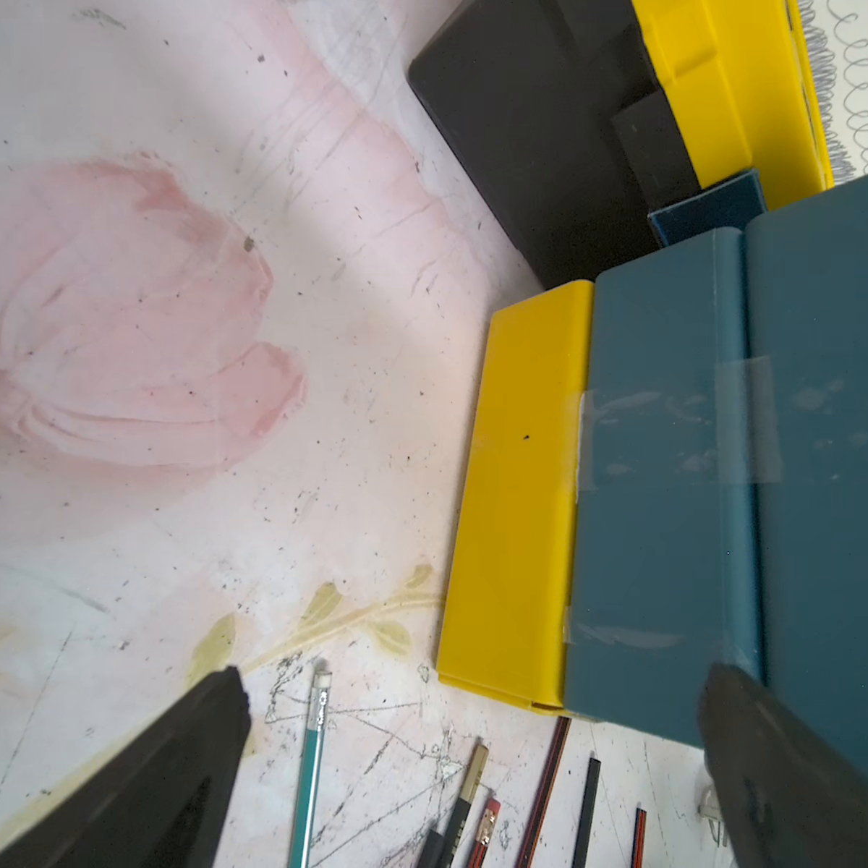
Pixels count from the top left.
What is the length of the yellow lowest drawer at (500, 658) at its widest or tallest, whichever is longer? Approximately 20.2 cm
